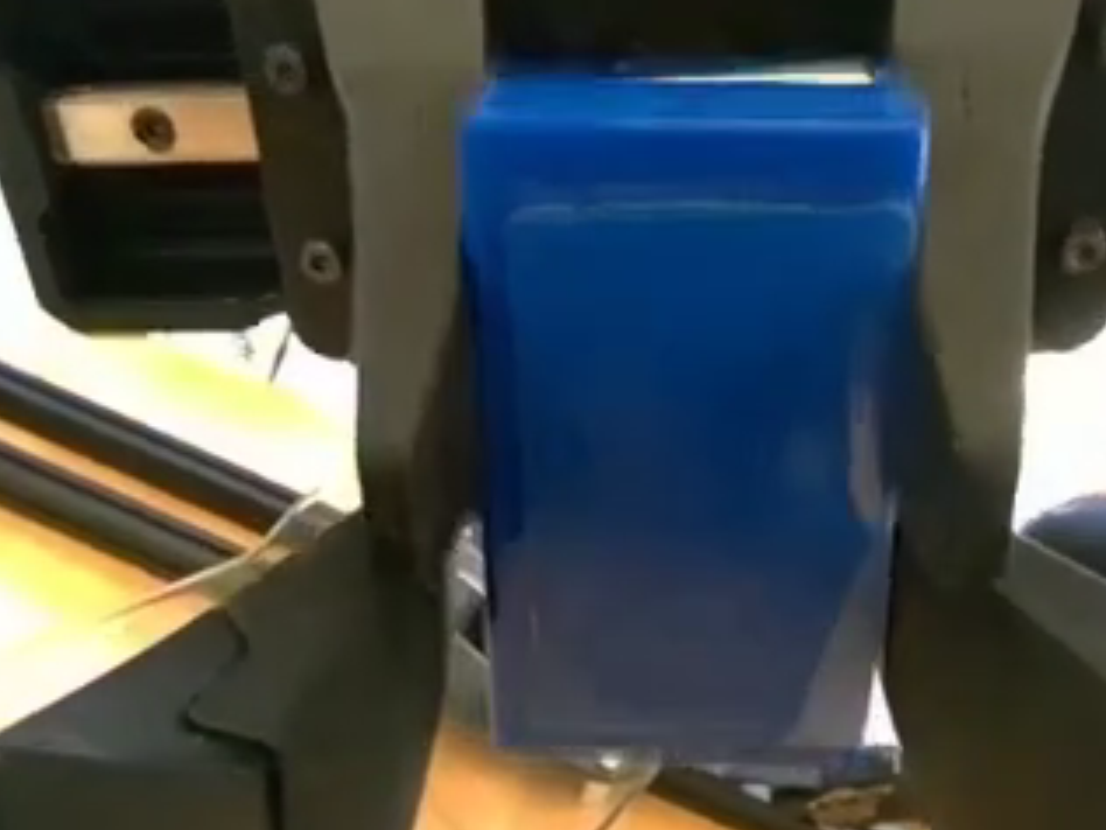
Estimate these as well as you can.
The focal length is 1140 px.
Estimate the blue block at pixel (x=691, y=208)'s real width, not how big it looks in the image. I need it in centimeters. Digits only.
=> 3.3
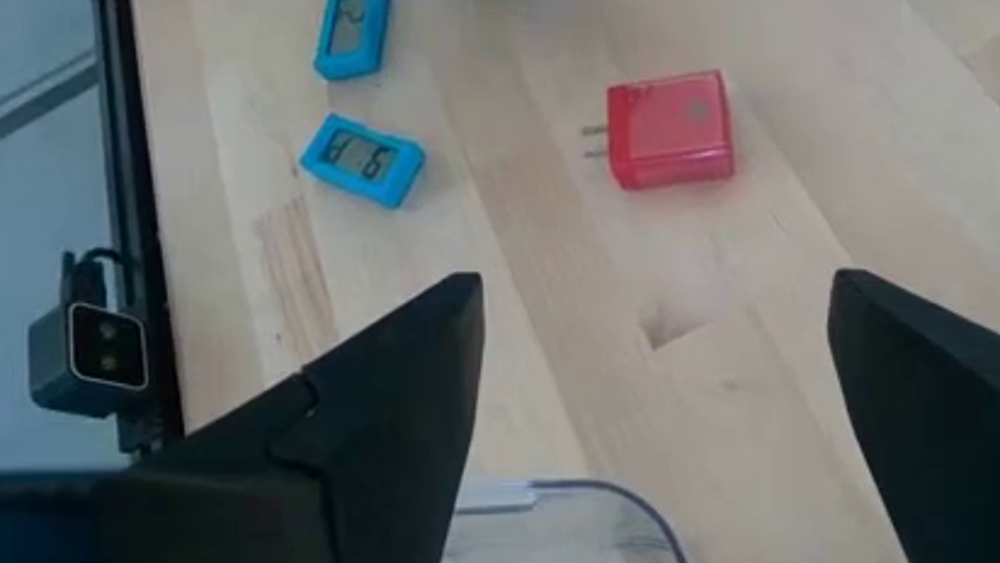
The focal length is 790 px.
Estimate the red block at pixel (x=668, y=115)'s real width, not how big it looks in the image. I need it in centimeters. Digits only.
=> 5.6
